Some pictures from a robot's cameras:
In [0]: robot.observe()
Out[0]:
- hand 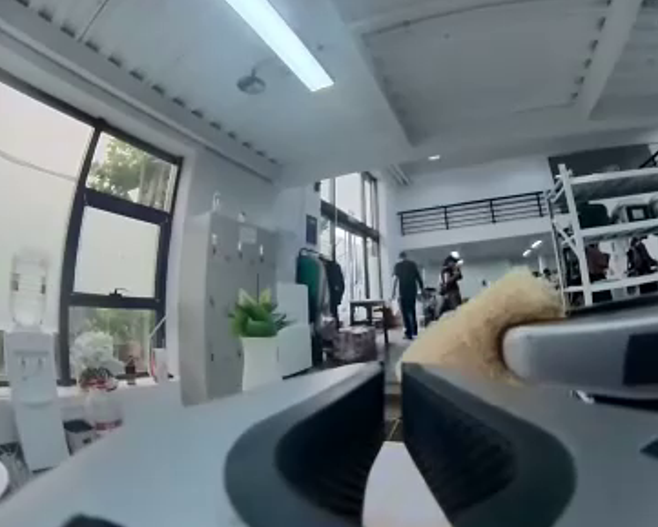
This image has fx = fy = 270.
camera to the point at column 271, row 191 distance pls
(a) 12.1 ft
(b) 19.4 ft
a
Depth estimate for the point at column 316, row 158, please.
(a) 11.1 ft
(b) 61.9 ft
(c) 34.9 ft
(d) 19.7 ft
a
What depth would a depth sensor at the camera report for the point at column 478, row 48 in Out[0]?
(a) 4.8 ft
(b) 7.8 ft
a
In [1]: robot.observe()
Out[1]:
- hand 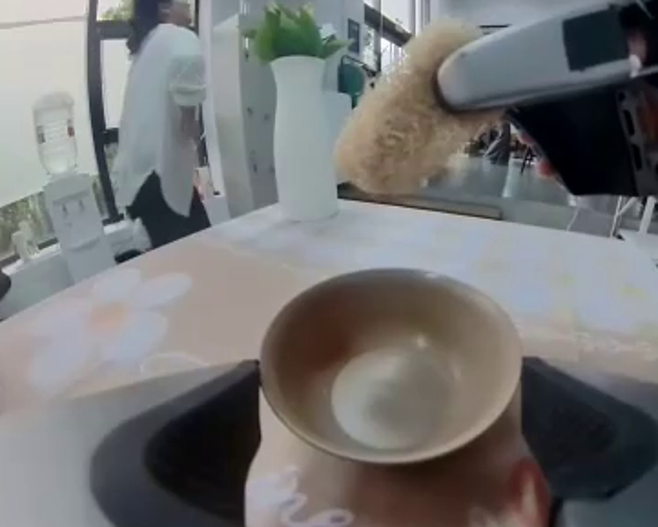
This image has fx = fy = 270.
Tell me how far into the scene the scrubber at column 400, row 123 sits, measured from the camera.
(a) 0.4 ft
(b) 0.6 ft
a
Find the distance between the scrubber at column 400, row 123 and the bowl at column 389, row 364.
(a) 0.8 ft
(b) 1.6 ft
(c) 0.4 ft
c
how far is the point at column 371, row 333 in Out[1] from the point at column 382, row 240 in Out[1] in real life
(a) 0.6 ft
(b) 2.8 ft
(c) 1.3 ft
a
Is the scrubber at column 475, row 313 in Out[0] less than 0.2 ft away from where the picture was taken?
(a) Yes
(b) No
b
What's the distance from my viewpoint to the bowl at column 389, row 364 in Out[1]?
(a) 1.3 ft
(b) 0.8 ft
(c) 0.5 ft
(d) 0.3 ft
c
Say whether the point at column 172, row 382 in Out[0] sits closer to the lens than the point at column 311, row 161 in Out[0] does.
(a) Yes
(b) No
a
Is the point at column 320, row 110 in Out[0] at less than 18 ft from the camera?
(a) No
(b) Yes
b
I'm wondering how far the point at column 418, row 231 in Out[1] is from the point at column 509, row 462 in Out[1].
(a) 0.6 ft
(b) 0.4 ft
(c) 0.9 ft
c
